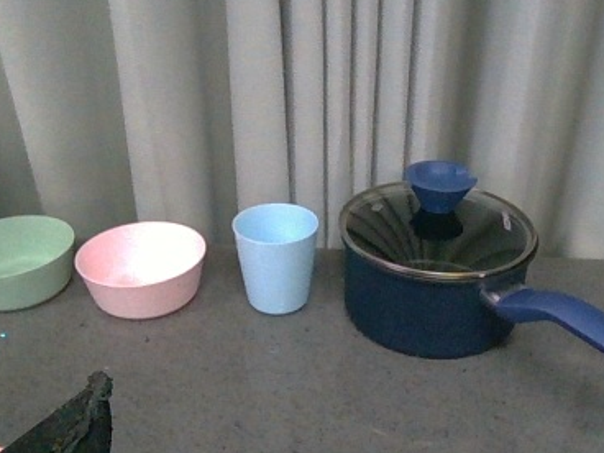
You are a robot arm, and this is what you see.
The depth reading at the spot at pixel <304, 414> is 0.473 m.
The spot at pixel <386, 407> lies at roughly 0.477 m from the camera.
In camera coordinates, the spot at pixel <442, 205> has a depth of 0.528 m.
